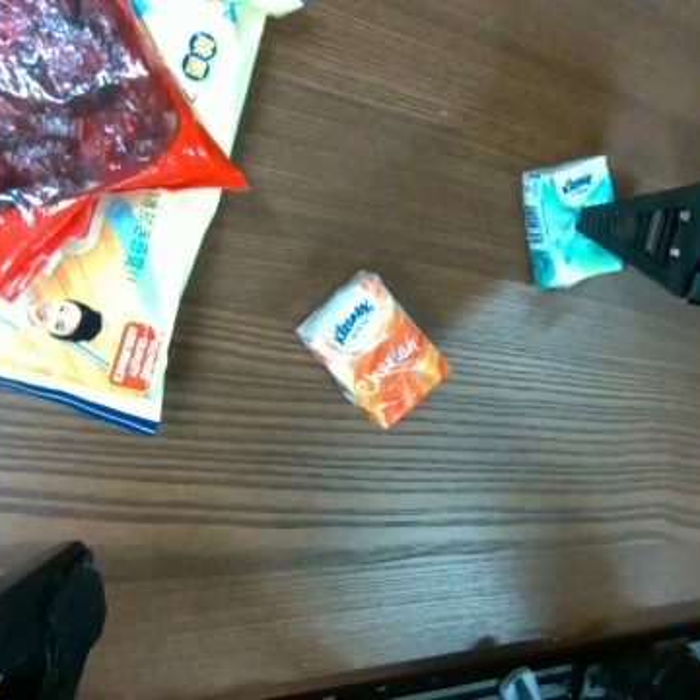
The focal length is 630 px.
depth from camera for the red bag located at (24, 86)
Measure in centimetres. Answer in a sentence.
In this image, the depth of the red bag located at (24, 86) is roughly 22.2 centimetres.

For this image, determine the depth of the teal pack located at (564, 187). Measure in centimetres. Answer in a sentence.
The distance from the camera to the teal pack located at (564, 187) is 37.7 centimetres.

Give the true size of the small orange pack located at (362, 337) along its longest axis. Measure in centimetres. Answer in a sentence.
The span of the small orange pack located at (362, 337) along its longest direction is 7.4 centimetres.

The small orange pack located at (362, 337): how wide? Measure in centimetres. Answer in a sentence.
The small orange pack located at (362, 337) has a width of 5.1 centimetres.

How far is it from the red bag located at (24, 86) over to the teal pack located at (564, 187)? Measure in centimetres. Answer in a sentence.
The distance separating the red bag located at (24, 86) and the teal pack located at (564, 187) is roughly 27.7 centimetres.

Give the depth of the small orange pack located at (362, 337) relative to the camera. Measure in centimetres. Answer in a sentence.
The picture puts the small orange pack located at (362, 337) at a depth of 32.8 centimetres.

